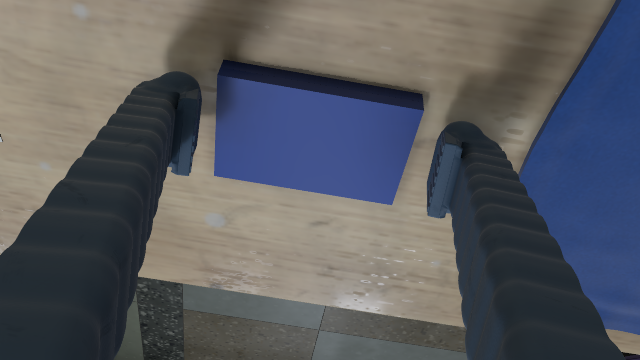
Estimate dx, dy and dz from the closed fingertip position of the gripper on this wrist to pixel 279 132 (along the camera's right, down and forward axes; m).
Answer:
(-0.021, -0.007, 0.015)

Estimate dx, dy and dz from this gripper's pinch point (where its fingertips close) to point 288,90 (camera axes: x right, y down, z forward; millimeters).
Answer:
(-15, -27, -5)

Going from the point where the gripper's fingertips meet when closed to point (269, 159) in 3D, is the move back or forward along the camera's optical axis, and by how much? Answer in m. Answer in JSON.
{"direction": "forward", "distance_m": 0.028}

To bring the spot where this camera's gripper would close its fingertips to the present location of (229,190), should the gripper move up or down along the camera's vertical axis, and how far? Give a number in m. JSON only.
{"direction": "down", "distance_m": 0.027}

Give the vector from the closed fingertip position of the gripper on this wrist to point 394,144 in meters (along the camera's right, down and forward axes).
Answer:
(0.043, 0.000, 0.014)

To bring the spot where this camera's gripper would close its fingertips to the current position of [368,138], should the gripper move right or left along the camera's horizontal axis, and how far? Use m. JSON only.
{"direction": "right", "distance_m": 0.029}

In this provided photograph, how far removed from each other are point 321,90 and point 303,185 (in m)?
0.068

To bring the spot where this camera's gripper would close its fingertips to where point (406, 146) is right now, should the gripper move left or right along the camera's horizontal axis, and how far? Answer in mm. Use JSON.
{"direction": "right", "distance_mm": 50}

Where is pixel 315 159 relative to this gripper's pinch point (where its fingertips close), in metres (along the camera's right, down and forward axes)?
(-0.001, 0.008, 0.026)

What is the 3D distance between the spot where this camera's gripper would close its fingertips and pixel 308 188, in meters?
0.049

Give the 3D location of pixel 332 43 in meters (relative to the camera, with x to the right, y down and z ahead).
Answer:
(0.007, -0.071, 0.295)

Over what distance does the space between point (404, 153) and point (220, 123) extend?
0.105 metres

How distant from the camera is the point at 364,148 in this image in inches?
12.59

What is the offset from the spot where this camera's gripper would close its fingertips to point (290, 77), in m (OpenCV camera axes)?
(-0.014, -0.035, 0.001)

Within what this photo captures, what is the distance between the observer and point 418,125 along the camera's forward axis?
0.306 m

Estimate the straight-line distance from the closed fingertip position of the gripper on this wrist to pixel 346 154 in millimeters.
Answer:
28

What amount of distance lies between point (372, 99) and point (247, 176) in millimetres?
92

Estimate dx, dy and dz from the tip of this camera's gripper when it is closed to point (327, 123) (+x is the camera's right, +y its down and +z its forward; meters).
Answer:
(0.006, -0.011, 0.008)

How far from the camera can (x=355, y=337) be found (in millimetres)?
2057

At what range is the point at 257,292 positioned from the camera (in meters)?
0.445
